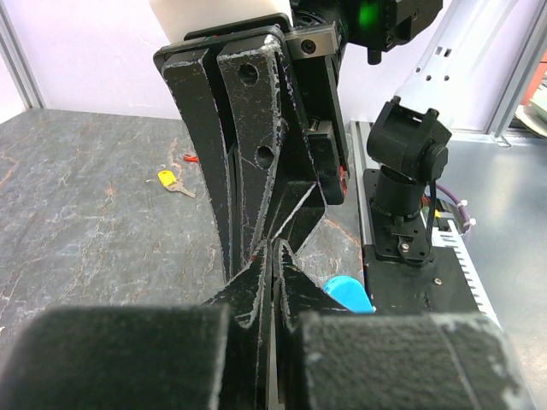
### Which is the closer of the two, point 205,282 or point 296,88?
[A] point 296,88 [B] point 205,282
[A] point 296,88

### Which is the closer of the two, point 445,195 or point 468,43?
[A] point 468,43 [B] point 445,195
[A] point 468,43

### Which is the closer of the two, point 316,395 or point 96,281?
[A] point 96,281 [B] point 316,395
[B] point 316,395

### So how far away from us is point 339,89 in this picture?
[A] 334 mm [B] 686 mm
[B] 686 mm

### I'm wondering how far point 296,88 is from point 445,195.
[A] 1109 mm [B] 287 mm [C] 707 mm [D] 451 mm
[D] 451 mm

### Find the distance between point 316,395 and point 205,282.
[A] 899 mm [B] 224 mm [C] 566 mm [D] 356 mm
[D] 356 mm

